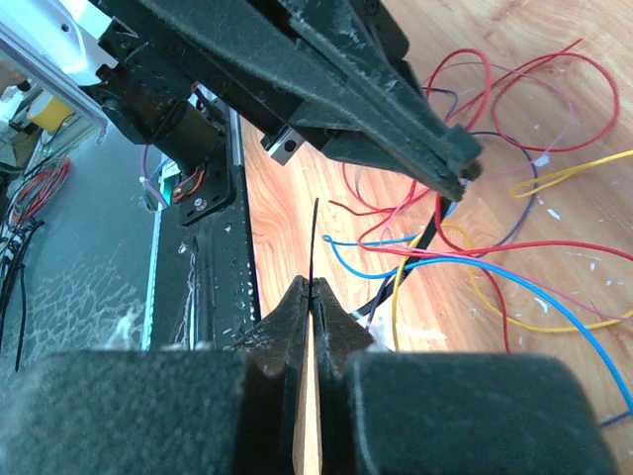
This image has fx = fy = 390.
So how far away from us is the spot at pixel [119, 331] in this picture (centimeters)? 38.9 cm or so.
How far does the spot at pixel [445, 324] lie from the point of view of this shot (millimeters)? The camera is 228 mm from the spot at pixel [445, 324].
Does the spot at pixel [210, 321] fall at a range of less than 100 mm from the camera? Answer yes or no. No.
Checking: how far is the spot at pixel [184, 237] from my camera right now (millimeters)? That's 410 mm.
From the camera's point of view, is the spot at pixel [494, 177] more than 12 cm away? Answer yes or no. Yes.
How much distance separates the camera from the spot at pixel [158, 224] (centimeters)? About 44.9 cm from the camera.
